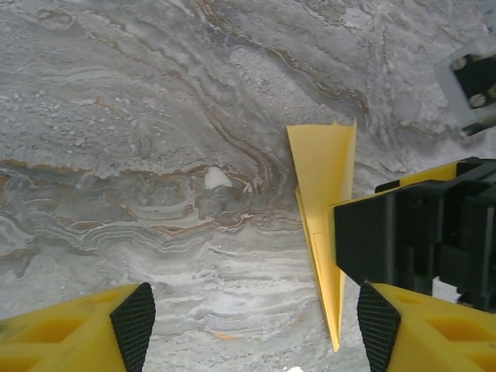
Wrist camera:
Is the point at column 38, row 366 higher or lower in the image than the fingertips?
Lower
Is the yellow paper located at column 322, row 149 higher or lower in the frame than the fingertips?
Higher
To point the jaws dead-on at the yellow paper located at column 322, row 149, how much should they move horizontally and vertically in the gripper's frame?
Right: 6.4 centimetres; down: 2.1 centimetres
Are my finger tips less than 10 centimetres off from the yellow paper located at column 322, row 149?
No
